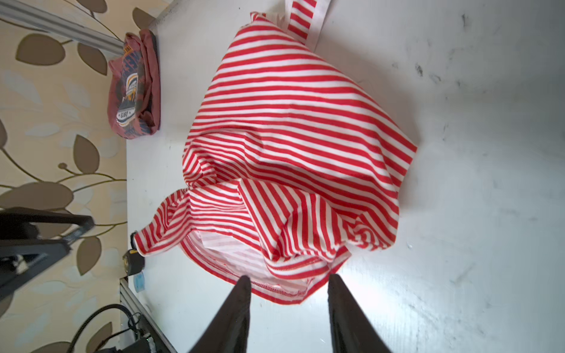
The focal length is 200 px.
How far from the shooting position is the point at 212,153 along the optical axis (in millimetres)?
290

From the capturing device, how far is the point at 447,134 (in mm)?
145

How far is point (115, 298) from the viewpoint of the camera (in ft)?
2.38

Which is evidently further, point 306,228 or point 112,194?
point 112,194

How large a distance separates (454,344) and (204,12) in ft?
1.66

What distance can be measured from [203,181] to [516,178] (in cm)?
31.8

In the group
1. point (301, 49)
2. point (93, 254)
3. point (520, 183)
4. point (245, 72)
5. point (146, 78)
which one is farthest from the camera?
point (93, 254)

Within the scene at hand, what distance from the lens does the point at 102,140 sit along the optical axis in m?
0.66

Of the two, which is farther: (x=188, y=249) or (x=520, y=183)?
(x=188, y=249)

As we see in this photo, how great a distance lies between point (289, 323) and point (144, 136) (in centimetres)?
54.6

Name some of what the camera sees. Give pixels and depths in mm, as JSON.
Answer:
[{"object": "stitched hem", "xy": [207, 263], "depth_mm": 313}]

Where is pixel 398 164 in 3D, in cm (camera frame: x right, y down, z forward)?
(9.3, -0.9, 15.8)

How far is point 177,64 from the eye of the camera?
0.41 m

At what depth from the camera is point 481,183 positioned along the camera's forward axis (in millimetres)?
135

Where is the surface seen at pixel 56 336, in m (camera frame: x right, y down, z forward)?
(-0.669, 0.442, 0.624)

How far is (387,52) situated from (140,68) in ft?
1.70

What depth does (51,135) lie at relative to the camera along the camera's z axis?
57.8 centimetres

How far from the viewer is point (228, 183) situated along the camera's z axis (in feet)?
0.75
